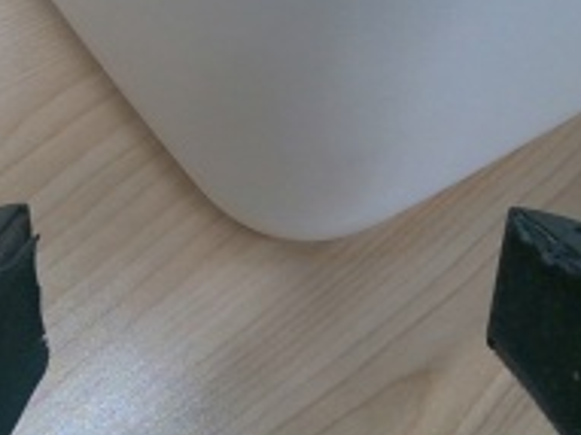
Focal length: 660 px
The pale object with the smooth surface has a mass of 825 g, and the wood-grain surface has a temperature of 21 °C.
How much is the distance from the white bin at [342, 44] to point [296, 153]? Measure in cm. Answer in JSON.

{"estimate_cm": 2.9}

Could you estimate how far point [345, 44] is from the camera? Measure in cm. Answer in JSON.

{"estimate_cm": 11.0}

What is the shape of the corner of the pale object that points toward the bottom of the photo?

The corner is smoothly rounded.

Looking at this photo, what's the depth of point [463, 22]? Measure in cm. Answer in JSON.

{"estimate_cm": 11.1}

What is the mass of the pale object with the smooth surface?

The pale object has a mass of 825 g.

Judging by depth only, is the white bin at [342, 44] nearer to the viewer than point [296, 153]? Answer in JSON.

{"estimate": true}

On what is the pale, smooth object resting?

A wood-grain surface

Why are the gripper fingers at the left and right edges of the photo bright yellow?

The gripper fingers are not bright yellow; they are dark, nearly black.

